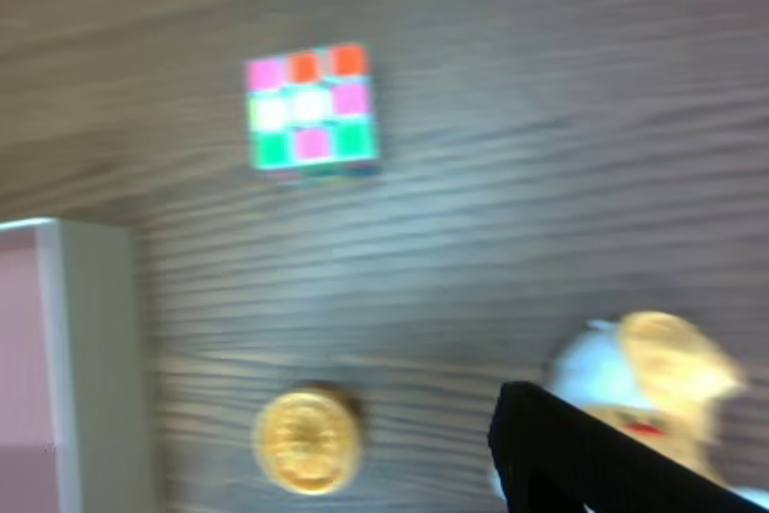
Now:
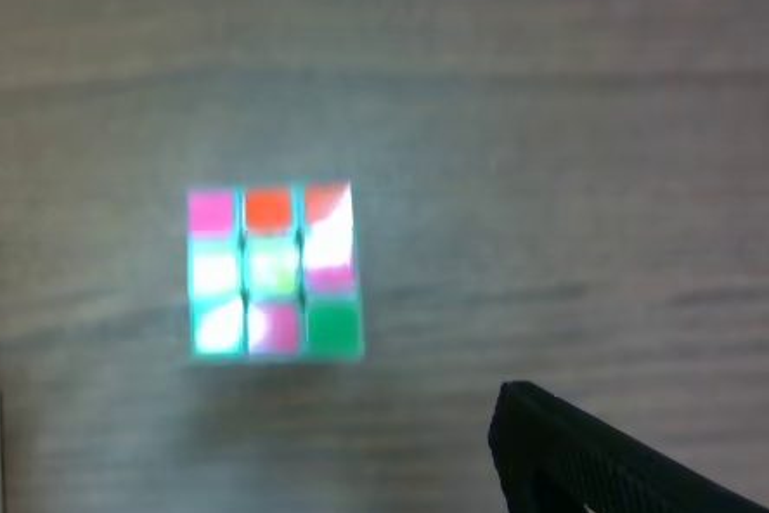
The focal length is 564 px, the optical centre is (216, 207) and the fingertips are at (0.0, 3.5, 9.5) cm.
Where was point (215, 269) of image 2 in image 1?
[268, 112]
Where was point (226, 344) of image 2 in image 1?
[278, 159]
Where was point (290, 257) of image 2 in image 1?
[320, 96]
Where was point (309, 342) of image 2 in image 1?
[335, 152]
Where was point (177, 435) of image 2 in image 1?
[261, 251]
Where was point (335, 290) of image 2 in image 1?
[352, 115]
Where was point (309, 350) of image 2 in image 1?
[336, 158]
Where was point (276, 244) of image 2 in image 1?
[310, 89]
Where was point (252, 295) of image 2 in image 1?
[294, 126]
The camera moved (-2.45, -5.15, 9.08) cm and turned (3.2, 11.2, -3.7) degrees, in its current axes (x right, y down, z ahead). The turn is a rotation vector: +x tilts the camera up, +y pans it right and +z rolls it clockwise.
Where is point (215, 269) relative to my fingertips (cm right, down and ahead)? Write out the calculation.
In image 1: (268, 112)
Lens distortion: small
Corrected for the turn = (268, 112) rotated by (-3.2, -11.2, 3.7) degrees = (162, 144)
Shift in y = 144 - 269 = -125 px
Pixels from centre = 144 - 207 = -63 px
Depth = (focal length · move down - pixels from centre · move ahead) / shift = (564 · (-5.15) - (-63) · 9.08) / (-125) = (-2904.6 - (-572.04)) / (-125) = -2332.56 / (-125) = 18.7 cm
Right of the camera = (x - centre x) · depth / focal length = (215 - 216) · 18.7 / 564 = 0.0 cm
Down from the camera = (y - centre y) · depth / focal length = (269 - 207) · 18.7 / 564 = 2.1 cm
From the fingertips = (right, down, depth) - fingertips = (0.0, 2.1, 18.7) - (0.0, 3.5, 9.5) = (0.0, -1.4, 9.2) cm
Between the fingers? no
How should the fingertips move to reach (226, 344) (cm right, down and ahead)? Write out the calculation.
In image 1: (278, 159)
Lens distortion: small
Corrected for the turn = (278, 159) rotated by (-3.2, -11.2, 3.7) degrees = (169, 191)
Shift in y = 191 - 344 = -153 px
Pixels from centre = 191 - 207 = -16 px
Depth = (focal length · move down - pixels from centre · move ahead) / shift = (564 · (-5.15) - (-16) · 9.08) / (-153) = (-2904.6 - (-145.28)) / (-153) = -2759.32 / (-153) = 18.0 cm
Right of the camera = (x - centre x) · depth / focal length = (226 - 216) · 18.0 / 564 = 0.3 cm
Down from the camera = (y - centre y) · depth / focal length = (344 - 207) · 18.0 / 564 = 4.4 cm
From the fingertips = (right, down, depth) - fingertips = (0.3, 4.4, 18.0) - (0.0, 3.5, 9.5) = (0.3, 0.9, 8.5) cm
Between the fingers? no
